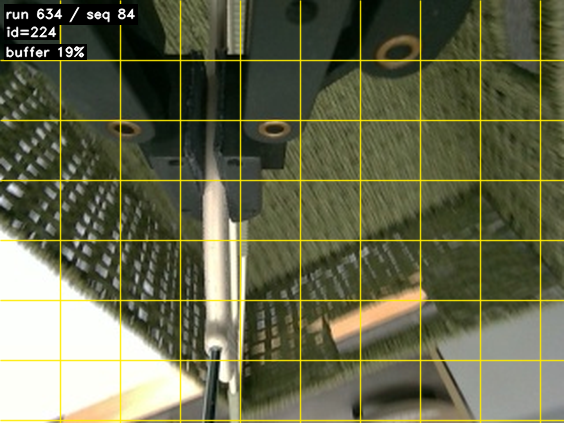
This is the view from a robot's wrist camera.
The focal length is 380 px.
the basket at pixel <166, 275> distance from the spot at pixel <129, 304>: 5.6 cm
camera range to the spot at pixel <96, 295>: 21.0 cm
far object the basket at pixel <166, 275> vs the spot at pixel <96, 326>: the spot at pixel <96, 326>
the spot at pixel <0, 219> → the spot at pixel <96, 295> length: 6.3 cm
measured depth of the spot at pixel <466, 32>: 23.2 cm
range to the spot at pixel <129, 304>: 23.2 cm
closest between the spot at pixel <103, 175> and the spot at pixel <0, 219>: the spot at pixel <0, 219>
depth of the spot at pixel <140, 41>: 6.8 cm
